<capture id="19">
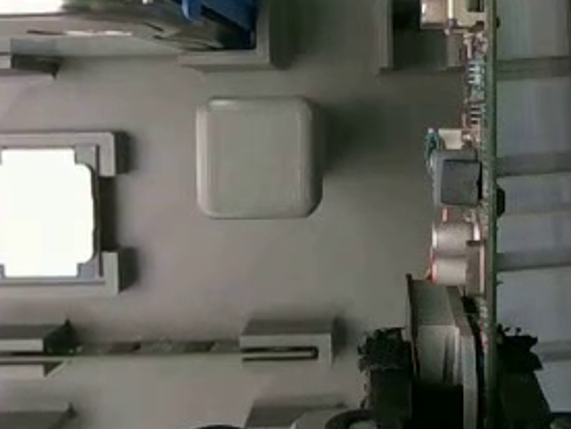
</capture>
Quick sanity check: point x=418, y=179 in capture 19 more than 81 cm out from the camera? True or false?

False

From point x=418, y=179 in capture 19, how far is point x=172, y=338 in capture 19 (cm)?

Roughly 12.0 cm.

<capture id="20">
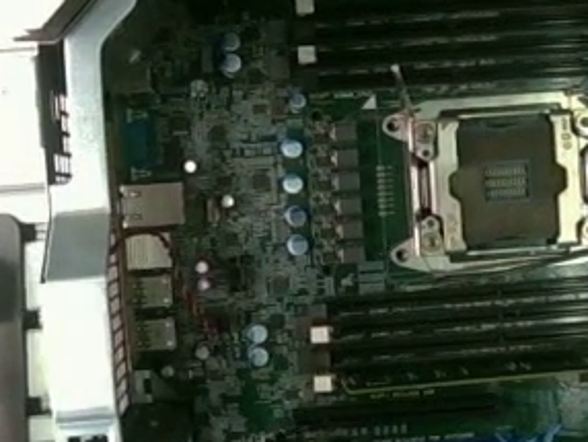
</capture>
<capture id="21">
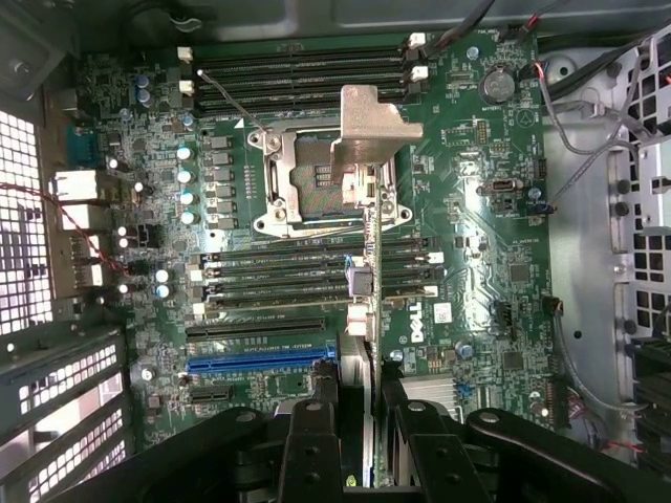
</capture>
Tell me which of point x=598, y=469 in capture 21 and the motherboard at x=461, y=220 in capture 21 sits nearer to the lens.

Pretty sure it's point x=598, y=469 in capture 21.

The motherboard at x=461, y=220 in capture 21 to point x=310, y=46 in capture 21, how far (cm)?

15.0 cm or so.

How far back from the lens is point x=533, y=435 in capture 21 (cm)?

Around 9.1 cm.

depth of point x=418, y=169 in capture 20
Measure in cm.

It's roughly 34.8 cm from the lens.

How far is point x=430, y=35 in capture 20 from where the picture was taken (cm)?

34.7 cm or so.

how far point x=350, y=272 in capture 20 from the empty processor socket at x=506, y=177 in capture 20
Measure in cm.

The distance is about 7.8 cm.

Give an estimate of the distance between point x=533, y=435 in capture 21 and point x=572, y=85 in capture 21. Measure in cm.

My estimate is 27.9 cm.

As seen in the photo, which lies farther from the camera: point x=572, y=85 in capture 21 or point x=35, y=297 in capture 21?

Point x=572, y=85 in capture 21, it's more distant.

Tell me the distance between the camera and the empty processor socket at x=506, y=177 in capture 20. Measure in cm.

Depth: 35.1 cm.

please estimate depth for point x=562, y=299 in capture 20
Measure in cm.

Its depth is about 35.3 cm.

